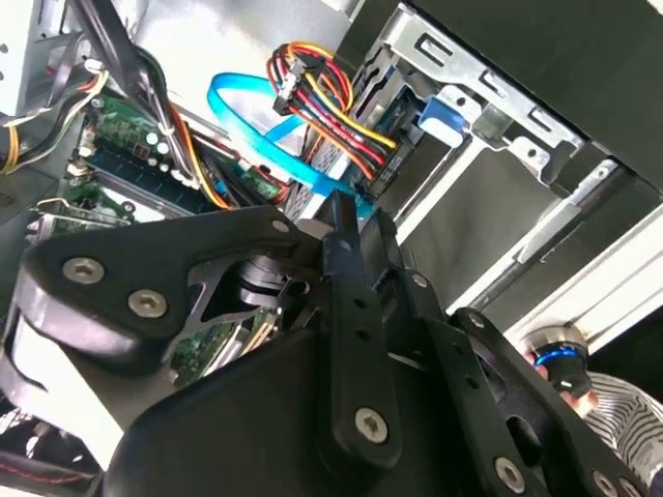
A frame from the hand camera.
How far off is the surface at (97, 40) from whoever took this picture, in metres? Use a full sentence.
From the viewpoint of this photo, the surface at (97, 40) is 0.176 m away.
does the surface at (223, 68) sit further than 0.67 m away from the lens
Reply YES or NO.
NO.
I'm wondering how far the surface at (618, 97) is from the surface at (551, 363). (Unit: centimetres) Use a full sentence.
In the real scene, the surface at (551, 363) and the surface at (618, 97) are separated by 35.0 cm, point to point.
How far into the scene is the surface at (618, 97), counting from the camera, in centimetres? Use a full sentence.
The depth of the surface at (618, 97) is 12.9 cm.
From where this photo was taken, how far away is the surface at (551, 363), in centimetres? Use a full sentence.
The surface at (551, 363) lies at roughly 40.9 cm from the camera.
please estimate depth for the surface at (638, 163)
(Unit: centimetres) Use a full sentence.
The surface at (638, 163) is at a depth of 14.1 cm.
